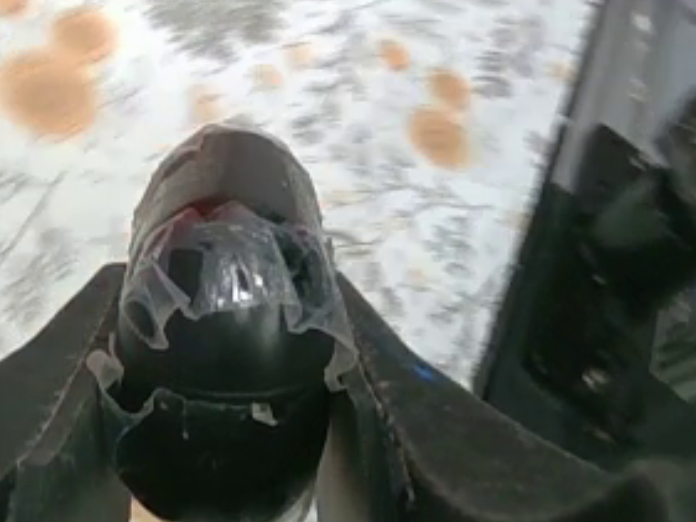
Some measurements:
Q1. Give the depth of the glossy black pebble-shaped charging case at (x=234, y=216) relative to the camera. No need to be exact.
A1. Approx. 11 cm.

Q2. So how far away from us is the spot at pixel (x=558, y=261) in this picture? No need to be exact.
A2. Approx. 53 cm.

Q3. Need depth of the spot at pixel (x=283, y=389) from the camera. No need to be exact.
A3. Approx. 10 cm.

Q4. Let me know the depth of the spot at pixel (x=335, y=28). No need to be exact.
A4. Approx. 53 cm.

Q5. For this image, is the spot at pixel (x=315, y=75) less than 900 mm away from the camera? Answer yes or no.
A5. Yes.

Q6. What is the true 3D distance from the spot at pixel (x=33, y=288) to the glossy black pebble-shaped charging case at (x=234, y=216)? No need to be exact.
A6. Approx. 28 cm.

